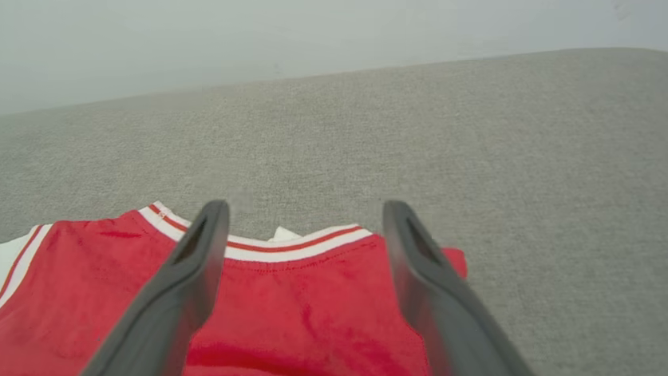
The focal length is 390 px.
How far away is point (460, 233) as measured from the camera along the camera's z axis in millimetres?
231

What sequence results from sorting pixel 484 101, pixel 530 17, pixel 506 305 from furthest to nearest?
pixel 530 17 > pixel 484 101 > pixel 506 305

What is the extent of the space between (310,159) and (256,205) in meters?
0.06

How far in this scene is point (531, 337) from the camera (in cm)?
18.6

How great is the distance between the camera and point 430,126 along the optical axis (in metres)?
0.32

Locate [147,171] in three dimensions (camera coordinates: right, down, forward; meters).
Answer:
(-0.153, -0.014, 0.307)

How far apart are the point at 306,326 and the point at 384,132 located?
6.97 inches

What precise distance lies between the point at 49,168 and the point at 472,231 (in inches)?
13.88

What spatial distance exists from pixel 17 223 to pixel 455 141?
0.34 m

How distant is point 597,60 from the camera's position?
401 mm

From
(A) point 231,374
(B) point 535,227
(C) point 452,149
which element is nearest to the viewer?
(A) point 231,374

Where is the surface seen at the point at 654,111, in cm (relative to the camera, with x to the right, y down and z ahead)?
(24.8, -6.0, 31.4)

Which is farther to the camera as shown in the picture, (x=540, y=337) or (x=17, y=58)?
(x=17, y=58)

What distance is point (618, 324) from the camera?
188 millimetres

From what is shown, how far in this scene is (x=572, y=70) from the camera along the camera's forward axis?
0.38 meters

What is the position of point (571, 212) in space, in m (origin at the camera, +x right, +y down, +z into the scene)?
(0.139, 0.014, 0.239)

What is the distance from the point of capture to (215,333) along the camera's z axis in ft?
0.59

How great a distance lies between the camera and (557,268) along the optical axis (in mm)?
211

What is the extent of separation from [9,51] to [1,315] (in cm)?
57.5

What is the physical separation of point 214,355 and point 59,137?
334 millimetres

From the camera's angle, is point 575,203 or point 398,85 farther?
point 398,85

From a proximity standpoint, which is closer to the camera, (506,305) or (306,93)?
(506,305)

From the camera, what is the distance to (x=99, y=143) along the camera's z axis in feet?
1.16
